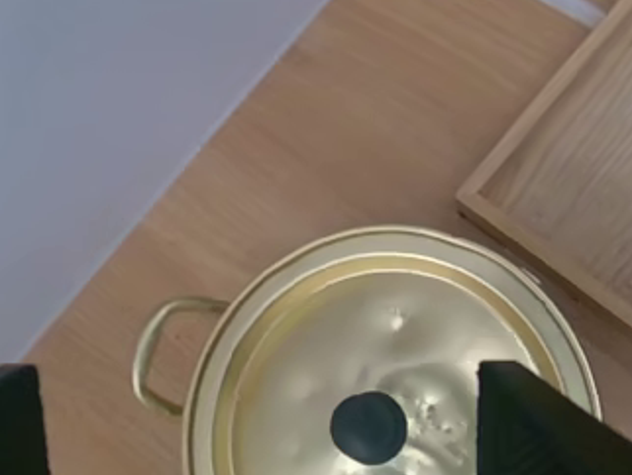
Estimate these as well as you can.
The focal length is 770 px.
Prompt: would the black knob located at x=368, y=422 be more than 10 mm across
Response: yes

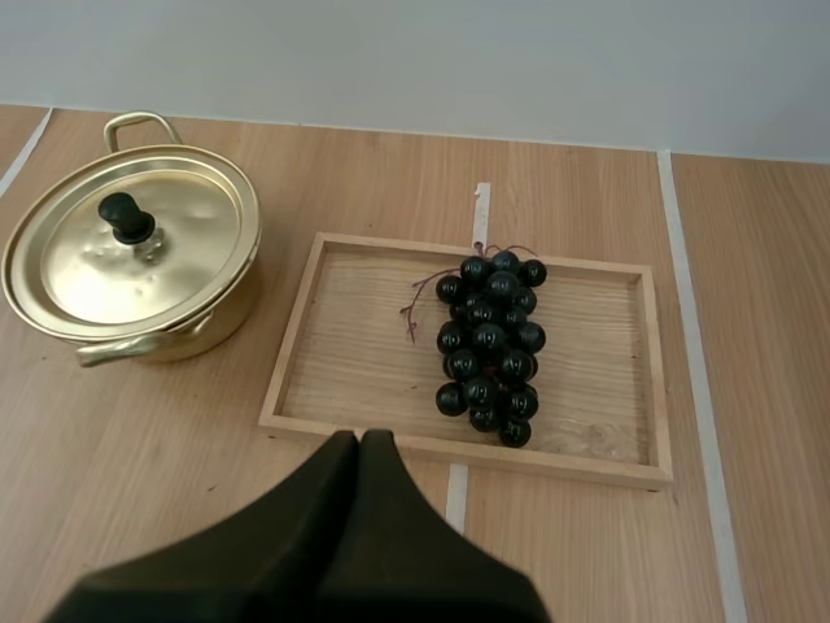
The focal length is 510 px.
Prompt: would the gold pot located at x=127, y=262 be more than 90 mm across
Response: yes

